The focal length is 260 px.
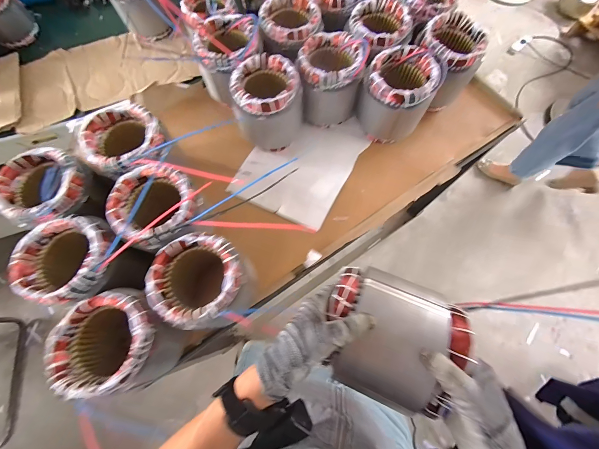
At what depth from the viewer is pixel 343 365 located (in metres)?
0.313

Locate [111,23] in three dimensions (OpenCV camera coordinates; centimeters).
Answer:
(-70.9, -75.6, 99.4)

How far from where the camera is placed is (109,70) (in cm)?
85.6

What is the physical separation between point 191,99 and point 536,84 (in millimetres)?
2020

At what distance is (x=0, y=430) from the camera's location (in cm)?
107.5

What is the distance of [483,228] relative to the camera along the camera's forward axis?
54.96 inches

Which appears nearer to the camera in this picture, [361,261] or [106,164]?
[106,164]

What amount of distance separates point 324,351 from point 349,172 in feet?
1.524

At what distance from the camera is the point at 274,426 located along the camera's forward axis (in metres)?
0.291

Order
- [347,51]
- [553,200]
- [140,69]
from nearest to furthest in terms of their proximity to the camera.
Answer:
[347,51], [140,69], [553,200]

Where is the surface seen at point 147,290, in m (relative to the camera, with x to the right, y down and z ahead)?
(-0.235, 0.102, 0.409)

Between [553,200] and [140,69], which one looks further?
[553,200]

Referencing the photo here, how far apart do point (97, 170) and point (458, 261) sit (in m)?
1.556

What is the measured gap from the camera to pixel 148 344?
391 millimetres

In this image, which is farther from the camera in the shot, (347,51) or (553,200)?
(553,200)

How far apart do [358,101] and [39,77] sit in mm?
1001

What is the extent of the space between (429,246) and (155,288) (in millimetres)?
1269

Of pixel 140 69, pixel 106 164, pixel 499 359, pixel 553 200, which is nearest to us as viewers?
pixel 106 164

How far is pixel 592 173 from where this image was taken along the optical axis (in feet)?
4.156

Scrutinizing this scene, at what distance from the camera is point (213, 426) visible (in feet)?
0.893

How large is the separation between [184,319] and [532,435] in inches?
27.49

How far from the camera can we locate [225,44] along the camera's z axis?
24.85 inches

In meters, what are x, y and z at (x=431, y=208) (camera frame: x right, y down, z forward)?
(0.776, -0.092, 1.556)
